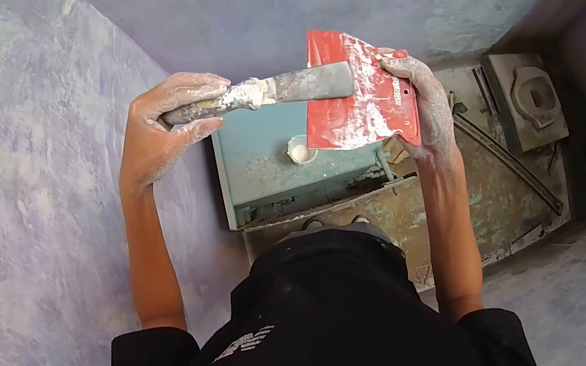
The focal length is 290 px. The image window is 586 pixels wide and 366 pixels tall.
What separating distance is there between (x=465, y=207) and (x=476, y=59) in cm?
161.0

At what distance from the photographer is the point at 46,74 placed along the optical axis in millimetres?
348

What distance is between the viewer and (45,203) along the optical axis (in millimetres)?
323

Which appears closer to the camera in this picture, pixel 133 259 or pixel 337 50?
pixel 337 50

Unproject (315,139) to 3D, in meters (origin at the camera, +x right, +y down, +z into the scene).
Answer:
(0.019, -0.037, 0.246)

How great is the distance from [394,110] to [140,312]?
413 mm

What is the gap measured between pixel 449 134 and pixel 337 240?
32.6 centimetres

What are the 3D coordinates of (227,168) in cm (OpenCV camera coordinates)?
(-22.7, -4.9, 98.8)

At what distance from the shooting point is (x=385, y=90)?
0.258 meters

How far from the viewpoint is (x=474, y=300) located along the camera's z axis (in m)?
0.329

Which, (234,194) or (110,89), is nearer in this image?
(110,89)

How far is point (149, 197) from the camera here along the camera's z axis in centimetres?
30.3

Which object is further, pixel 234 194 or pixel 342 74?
pixel 234 194

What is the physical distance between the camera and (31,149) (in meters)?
0.308

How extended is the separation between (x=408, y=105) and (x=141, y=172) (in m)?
0.270

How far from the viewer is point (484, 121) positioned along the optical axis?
148.1 cm

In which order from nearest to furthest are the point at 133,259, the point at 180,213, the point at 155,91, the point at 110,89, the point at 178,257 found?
the point at 155,91, the point at 133,259, the point at 110,89, the point at 178,257, the point at 180,213

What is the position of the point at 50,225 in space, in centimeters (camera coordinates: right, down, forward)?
(-36.3, 6.9, 32.5)

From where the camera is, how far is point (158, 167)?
0.261m

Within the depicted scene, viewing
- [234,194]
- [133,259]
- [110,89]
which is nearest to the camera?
[133,259]

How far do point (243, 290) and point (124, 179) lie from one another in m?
0.270

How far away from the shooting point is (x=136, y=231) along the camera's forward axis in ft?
1.002

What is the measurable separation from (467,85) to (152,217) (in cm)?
182.5
